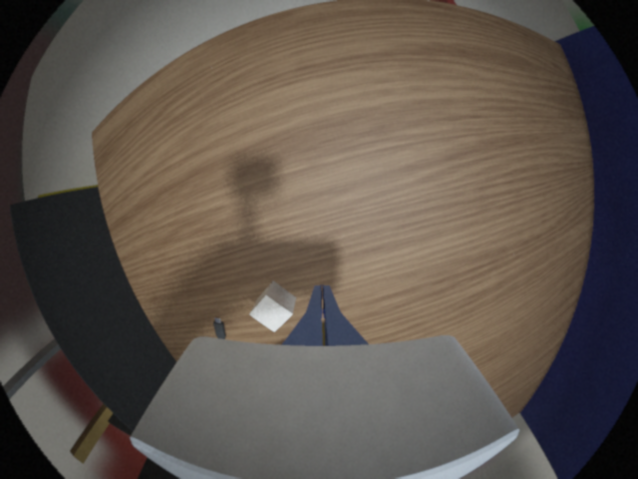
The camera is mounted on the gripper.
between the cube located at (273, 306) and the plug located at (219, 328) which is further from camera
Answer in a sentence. Of the cube located at (273, 306) and the plug located at (219, 328), the one with the larger depth is the plug.
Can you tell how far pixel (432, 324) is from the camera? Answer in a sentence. Pixel (432, 324) appears at a camera distance of 0.231 meters.
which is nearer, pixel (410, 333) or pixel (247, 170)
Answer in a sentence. Depth-wise, of pixel (410, 333) and pixel (247, 170), the nearer is pixel (247, 170).
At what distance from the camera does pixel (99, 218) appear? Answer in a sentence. From where the picture was taken, pixel (99, 218) is about 0.368 meters away.
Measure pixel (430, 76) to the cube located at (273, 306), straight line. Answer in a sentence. The cube located at (273, 306) lies at a distance from pixel (430, 76) of about 0.277 meters.
